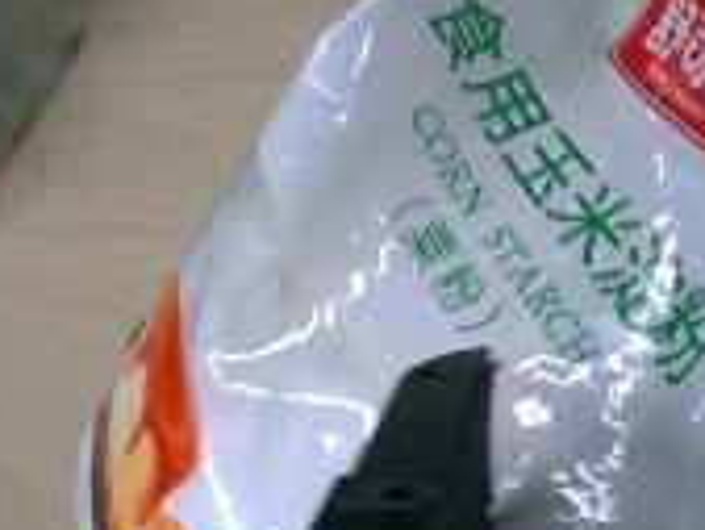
1. At what distance from the camera does the cornstarch bag at x=682, y=210 appear?
Roughly 11.6 centimeters.
2. From where this photo was taken, how far away is point x=152, y=56?
Roughly 40.8 centimeters.
3. Taking depth into account, what's the distance between point x=444, y=47 and the cornstarch bag at x=682, y=210?
Roughly 4.5 centimeters.
4. I'm trying to figure out if point x=256, y=98 or point x=573, y=139 is closer to the camera. Which?
Point x=573, y=139.
5. Find the depth of point x=68, y=256.
Roughly 36.0 centimeters.
6. Can you tell how far point x=452, y=2 is from the camera?
Roughly 14.0 centimeters.
